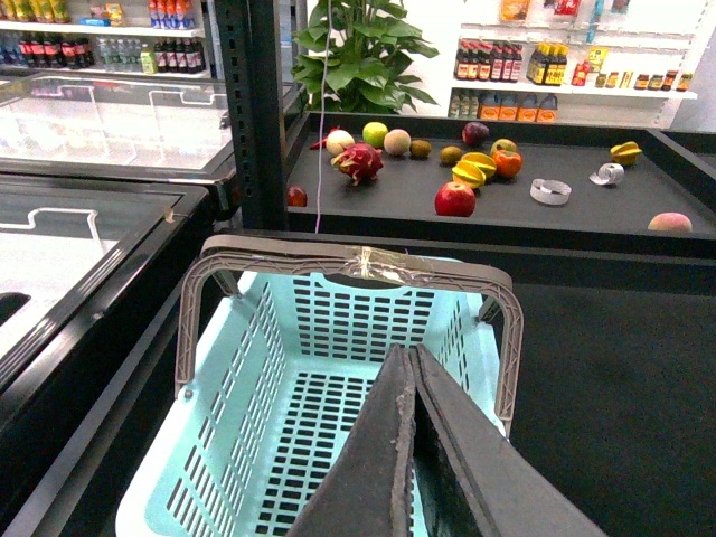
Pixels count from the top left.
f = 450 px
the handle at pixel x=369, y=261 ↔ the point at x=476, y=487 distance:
29.8 centimetres
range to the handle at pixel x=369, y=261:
35.7 centimetres
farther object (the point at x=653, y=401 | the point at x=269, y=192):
the point at x=269, y=192
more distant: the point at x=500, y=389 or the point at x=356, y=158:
the point at x=356, y=158
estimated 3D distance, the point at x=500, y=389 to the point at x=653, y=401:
44.2 centimetres
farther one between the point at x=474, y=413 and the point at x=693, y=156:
the point at x=693, y=156
